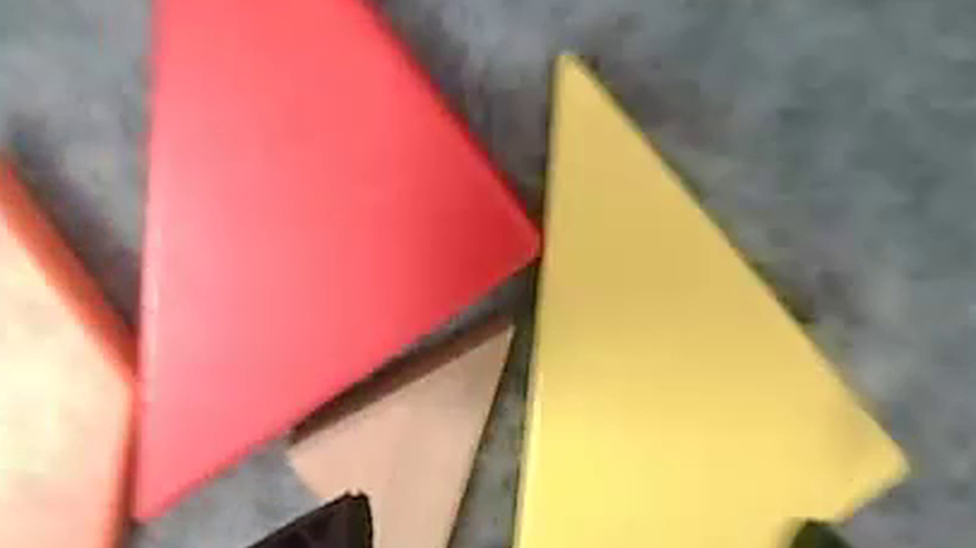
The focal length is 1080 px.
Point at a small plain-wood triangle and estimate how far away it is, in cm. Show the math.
Position in the image: (409, 448)
Opposite edges: (321, 424), (472, 473)
Apparent size = √((472 − 321)² + (473 − 424)²) = 159 px
True size ≈ 2.2 cm
Depth = focal length × true size ÷ apparent size = 1080 × 2.2 ÷ 159 = 14.9 cm
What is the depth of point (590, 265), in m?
0.131
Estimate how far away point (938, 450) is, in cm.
14.5
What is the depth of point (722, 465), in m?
0.140
